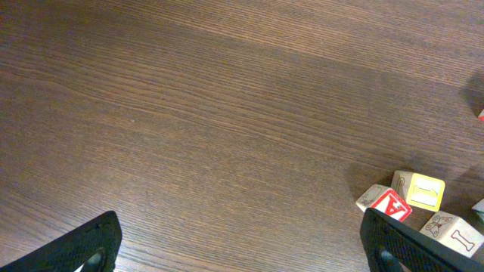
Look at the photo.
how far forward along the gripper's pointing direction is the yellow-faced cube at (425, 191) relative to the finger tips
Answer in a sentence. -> Along the gripper's pointing direction, the yellow-faced cube at (425, 191) lies ahead of the fingertips by 0.11 m.
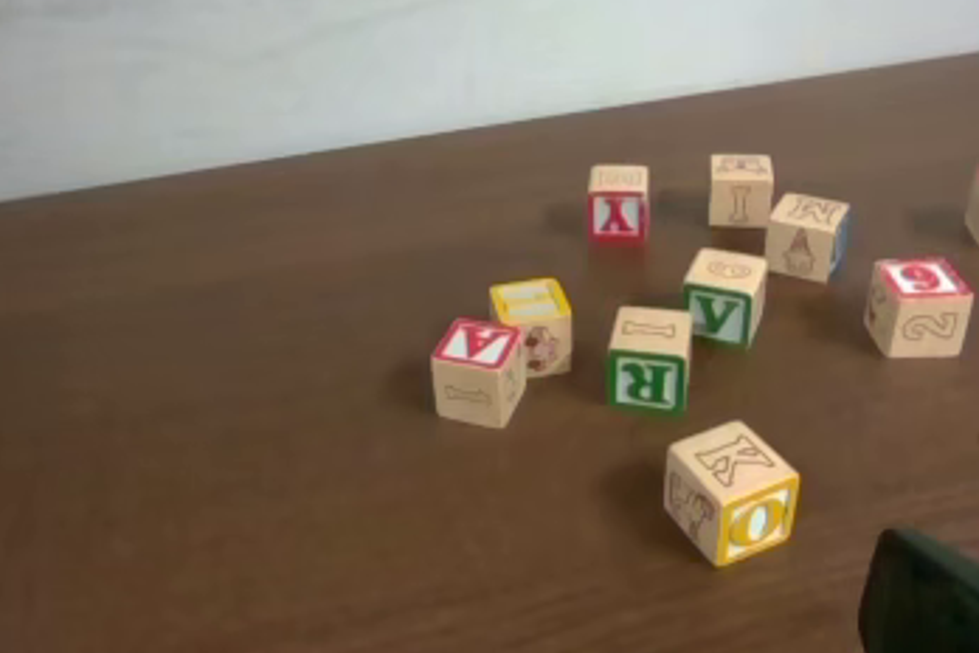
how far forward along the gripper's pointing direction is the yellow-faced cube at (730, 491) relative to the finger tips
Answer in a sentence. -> Along the gripper's pointing direction, the yellow-faced cube at (730, 491) lies ahead of the fingertips by 0.16 m.
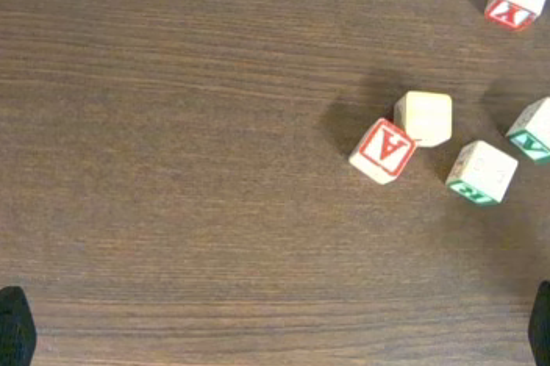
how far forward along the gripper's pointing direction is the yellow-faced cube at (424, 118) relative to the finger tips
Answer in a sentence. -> Along the gripper's pointing direction, the yellow-faced cube at (424, 118) lies ahead of the fingertips by 0.23 m.
